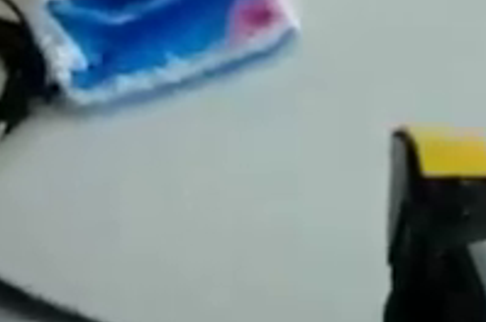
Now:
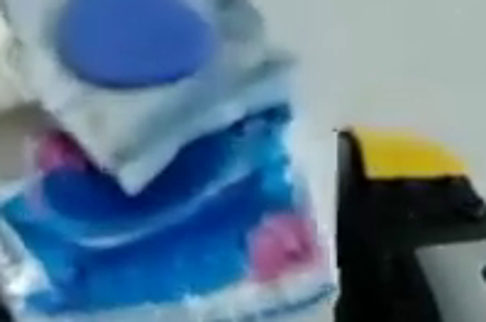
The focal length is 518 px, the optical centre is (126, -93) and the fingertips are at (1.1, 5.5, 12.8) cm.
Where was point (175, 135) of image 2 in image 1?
out of view
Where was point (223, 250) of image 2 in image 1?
[209, 19]
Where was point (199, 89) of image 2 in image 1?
out of view
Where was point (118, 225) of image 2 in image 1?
[131, 8]
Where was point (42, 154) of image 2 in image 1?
out of view
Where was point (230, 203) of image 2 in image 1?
out of view
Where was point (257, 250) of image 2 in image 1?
[234, 17]
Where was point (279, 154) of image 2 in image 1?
out of view
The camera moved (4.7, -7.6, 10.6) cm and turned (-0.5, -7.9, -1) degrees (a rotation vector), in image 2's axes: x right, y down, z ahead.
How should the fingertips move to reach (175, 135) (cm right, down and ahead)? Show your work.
Match in image 1: out of view, so can't triangulate
Depth ≈ 20.2 cm
Right of the camera ≈ 2.1 cm
Down from the camera ≈ 9.6 cm
From the fingertips = (right, down, depth) - fingertips = (2.1, 9.6, 20.2) - (1.1, 5.5, 12.8) = (1.0, 4.1, 7.4) cm
Between the fingers? no
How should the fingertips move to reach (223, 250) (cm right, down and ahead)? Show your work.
Match in image 1: (209, 19)
Lens distortion: too large to triangulate
Depth ≈ 17.2 cm
Right of the camera ≈ 3.9 cm
Down from the camera ≈ 13.8 cm
From the fingertips = (right, down, depth) - fingertips = (3.9, 13.8, 17.2) - (1.1, 5.5, 12.8) = (2.8, 8.3, 4.4) cm
Between the fingers? no
